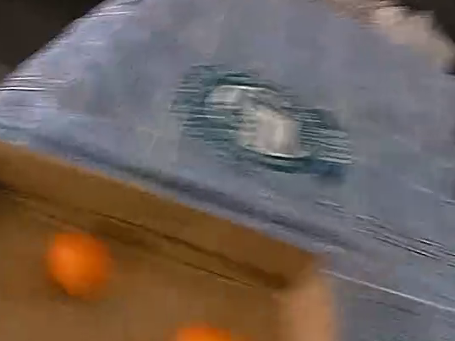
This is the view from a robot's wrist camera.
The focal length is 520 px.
- Is the width of the orange at (79, 260) smaller than 0.02 meters? True or false?
- false
- Which side of the image should the orange at (79, 260) move toward to become horizontally centred?
- right
